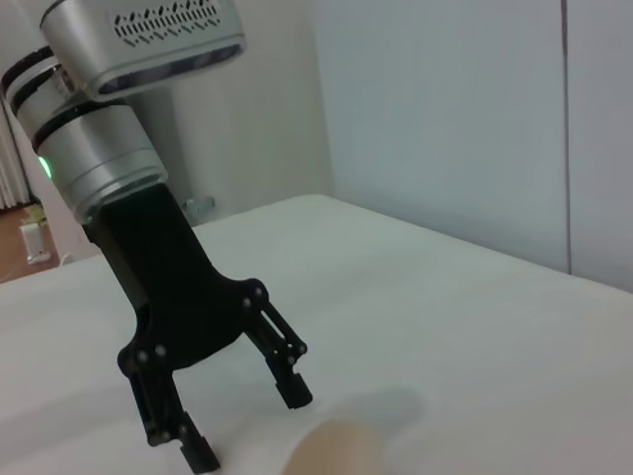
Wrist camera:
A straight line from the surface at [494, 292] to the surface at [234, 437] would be 29 cm long.
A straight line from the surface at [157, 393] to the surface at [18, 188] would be 333 cm long.
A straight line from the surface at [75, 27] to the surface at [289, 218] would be 64 cm long.
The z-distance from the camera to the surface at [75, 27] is 34 cm.
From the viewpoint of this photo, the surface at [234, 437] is 54 cm away.
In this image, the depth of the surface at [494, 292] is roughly 70 cm.
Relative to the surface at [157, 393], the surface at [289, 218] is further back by 58 cm.
